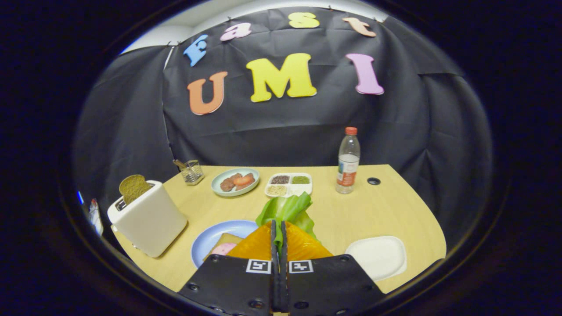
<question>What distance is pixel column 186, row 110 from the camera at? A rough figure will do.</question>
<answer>roughly 746 millimetres</answer>
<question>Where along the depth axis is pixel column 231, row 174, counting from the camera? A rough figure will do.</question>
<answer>roughly 613 millimetres</answer>
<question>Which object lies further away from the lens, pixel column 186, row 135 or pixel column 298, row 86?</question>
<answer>pixel column 186, row 135</answer>
